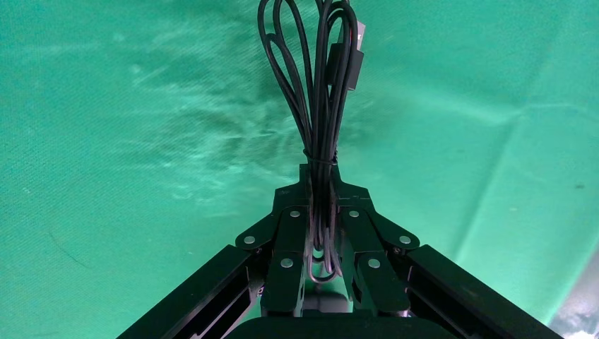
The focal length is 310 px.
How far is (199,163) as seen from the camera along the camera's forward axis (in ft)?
0.598

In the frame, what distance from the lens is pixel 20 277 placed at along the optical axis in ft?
0.592

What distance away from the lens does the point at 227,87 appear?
17.1cm

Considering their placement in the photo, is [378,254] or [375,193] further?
[375,193]

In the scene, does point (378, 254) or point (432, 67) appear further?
point (432, 67)

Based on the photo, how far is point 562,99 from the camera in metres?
0.233

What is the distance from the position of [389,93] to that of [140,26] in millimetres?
145

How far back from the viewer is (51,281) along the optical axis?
7.29 inches

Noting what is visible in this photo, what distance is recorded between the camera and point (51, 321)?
19.4 centimetres

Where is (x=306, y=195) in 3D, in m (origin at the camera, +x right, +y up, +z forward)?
(0.002, -0.010, 0.128)

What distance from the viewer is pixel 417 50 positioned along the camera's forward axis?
191mm

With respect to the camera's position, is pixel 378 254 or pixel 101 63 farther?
pixel 101 63

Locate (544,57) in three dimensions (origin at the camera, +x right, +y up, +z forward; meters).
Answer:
(0.172, 0.082, 0.216)

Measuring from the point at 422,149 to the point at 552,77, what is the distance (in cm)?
11.1

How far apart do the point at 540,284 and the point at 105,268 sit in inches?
15.28

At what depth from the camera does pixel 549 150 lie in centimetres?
24.9

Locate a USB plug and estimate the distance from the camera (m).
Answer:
(357, 63), 0.128 m

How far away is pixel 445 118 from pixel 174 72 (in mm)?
175
